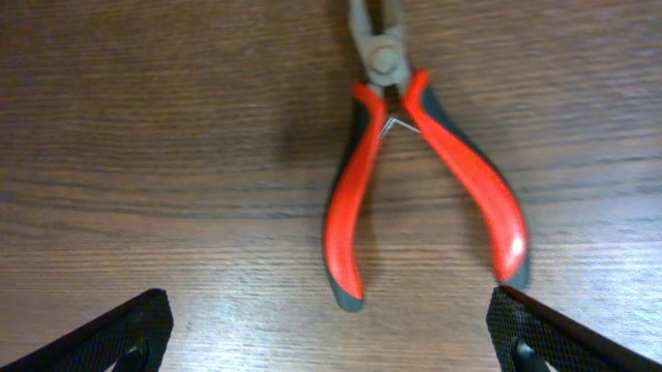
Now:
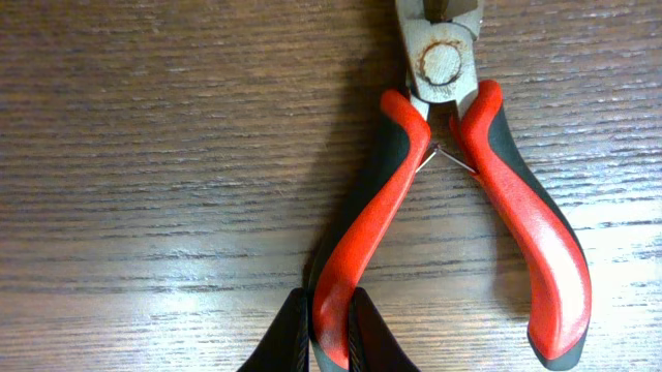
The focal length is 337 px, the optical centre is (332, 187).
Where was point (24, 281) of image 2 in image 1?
[155, 209]
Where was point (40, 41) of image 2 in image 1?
[192, 36]
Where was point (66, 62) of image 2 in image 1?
[205, 48]
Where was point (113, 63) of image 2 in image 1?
[233, 47]
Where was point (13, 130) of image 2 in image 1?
[167, 96]
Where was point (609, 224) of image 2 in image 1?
[606, 161]
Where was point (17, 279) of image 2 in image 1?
[150, 207]
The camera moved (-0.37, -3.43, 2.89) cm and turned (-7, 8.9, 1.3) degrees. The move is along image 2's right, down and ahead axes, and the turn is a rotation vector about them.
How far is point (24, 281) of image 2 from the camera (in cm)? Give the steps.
In image 1: (155, 209)
Lens distortion: small
With the camera's turn undone = (155, 209) rotated by (7, -8.9, -1.3) degrees = (82, 173)
Shift in y = 173 - 281 = -108 px
Pixels from centre = 173 - 187 = -14 px
Depth = (focal length · move down - pixels from centre · move ahead) / shift = (337 · (-3.43) - (-14) · 2.89) / (-108) = (-1155.91 - (-40.46)) / (-108) = -1115.45 / (-108) = 10.3 cm
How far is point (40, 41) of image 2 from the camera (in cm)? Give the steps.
In image 1: (192, 36)
Lens distortion: small
With the camera's turn undone = (192, 36) rotated by (7, -8.9, -1.3) degrees = (108, -28)
Shift in y = -28 - 41 = -69 px
Pixels from centre = -28 - 187 = -215 px
Depth = (focal length · move down - pixels from centre · move ahead) / shift = (337 · (-3.43) - (-215) · 2.89) / (-69) = (-1155.91 - (-621.35)) / (-69) = -534.56 / (-69) = 7.7 cm
